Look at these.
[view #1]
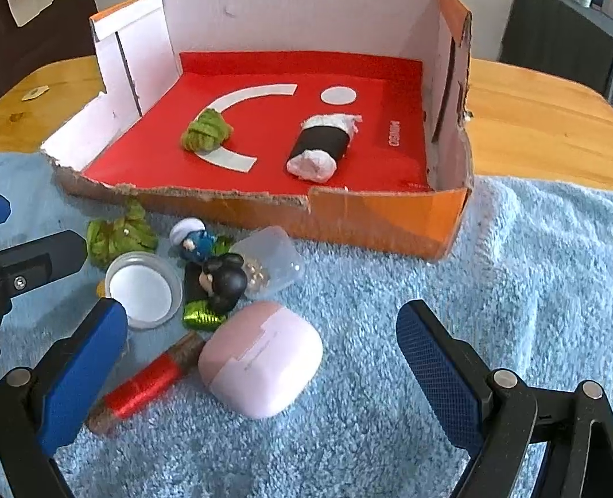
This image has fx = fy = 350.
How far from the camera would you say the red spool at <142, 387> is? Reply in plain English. It's 0.141 m away.
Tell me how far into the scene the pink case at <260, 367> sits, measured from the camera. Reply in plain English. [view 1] The depth is 0.136 m.
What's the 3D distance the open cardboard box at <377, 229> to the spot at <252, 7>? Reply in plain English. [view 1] Roughly 0.258 m in a straight line.
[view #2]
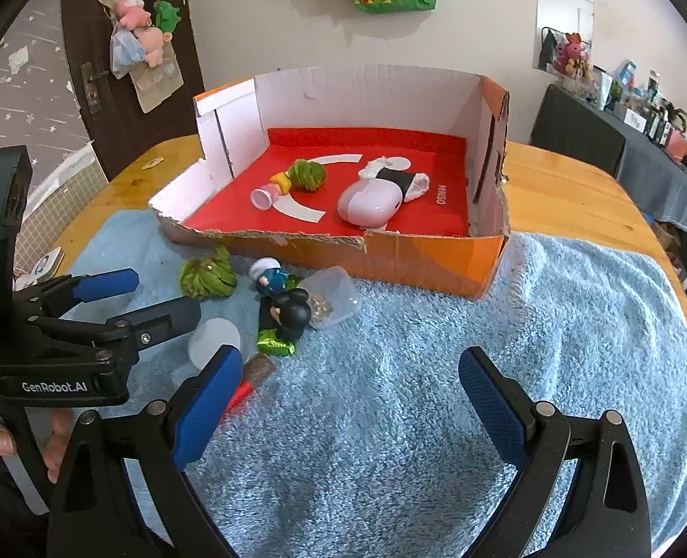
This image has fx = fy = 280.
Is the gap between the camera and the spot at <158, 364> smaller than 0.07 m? no
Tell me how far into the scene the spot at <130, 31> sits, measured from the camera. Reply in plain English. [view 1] The camera is 0.248 m from the spot at <130, 31>.
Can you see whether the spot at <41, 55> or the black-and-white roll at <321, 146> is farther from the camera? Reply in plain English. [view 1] The spot at <41, 55> is farther.
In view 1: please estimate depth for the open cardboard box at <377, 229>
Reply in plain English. Looks like 0.173 m.
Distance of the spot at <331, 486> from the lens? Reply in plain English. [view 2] 0.106 m from the camera.
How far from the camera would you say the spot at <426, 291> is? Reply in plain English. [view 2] I'd estimate 0.176 m.
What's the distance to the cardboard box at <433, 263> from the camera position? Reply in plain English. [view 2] 0.145 m or so.
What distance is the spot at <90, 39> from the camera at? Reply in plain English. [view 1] That's 1.237 m.
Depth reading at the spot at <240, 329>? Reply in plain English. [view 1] Around 0.148 m.
